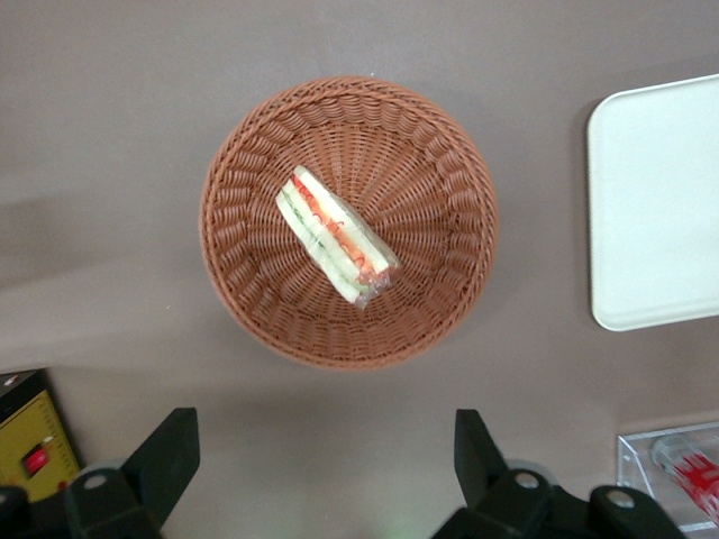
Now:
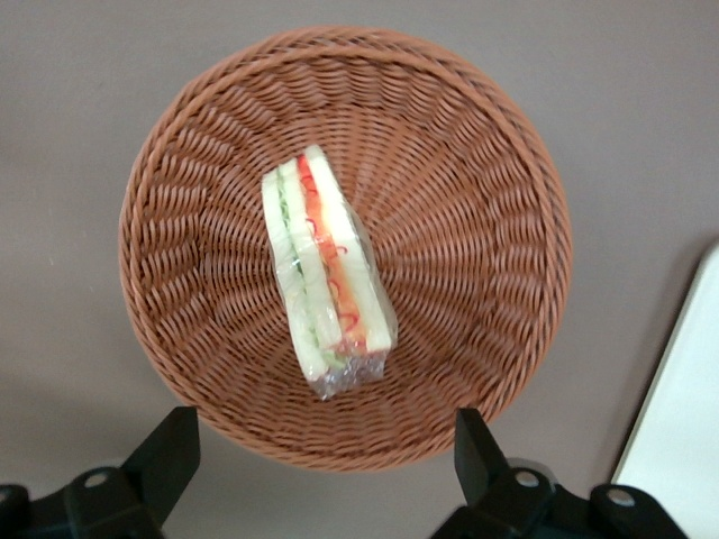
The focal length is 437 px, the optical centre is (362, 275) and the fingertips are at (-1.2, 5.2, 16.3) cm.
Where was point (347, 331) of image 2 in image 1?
[361, 267]
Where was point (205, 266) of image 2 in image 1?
[263, 270]
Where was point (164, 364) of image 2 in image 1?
[266, 337]
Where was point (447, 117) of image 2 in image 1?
[371, 112]
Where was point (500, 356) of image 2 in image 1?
[471, 247]
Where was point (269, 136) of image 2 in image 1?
[267, 171]
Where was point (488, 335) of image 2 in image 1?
[460, 237]
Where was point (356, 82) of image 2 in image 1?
[307, 116]
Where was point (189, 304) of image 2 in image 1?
[264, 297]
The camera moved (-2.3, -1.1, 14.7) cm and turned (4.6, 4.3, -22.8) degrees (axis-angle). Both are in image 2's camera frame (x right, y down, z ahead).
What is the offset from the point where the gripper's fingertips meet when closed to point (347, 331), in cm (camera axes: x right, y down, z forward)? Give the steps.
Same point in image 1: (361, 267)
Lens distortion: small
Without the rotation = (361, 267) rotated by (-4.6, -4.3, 22.8) degrees = (325, 295)
Shift in y = 295 - 331 = -36 px
Pixels from centre = 295 - 275 = 20 px
Depth = (focal length · move down - pixels from centre · move ahead) / shift = (437 · (-1.1) - 20 · 14.7) / (-36) = (-480.7 - 294) / (-36) = -774.7 / (-36) = 21.5 cm
Right of the camera = (x - centre x) · depth / focal length = (347 - 362) · 21.5 / 437 = -0.7 cm
Down from the camera = (y - centre y) · depth / focal length = (331 - 275) · 21.5 / 437 = 2.8 cm
From the fingertips = (right, down, depth) - fingertips = (-0.7, 2.8, 21.5) - (-1.2, 5.2, 16.3) = (0.5, -2.4, 5.2) cm
Between the fingers? no
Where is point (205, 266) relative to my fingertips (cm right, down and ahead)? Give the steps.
Same point in image 1: (263, 270)
Lens distortion: small
Without the rotation = (263, 270) rotated by (-4.6, -4.3, 22.8) degrees = (232, 259)
Shift in x = 232 - 205 = 27 px
Pixels from centre = 232 - 362 = -130 px
Depth = (focal length · move right - pixels from centre · move ahead) / shift = (437 · (-2.3) - (-130) · 14.7) / 27 = (-1005.1 - (-1911)) / 27 = 905.9 / 27 = 33.6 cm
Right of the camera = (x - centre x) · depth / focal length = (205 - 362) · 33.6 / 437 = -12.1 cm
Down from the camera = (y - centre y) · depth / focal length = (266 - 275) · 33.6 / 437 = -0.7 cm
From the fingertips = (right, down, depth) - fingertips = (-12.1, -0.7, 33.6) - (-1.2, 5.2, 16.3) = (-10.9, -5.9, 17.3) cm
Between the fingers? no
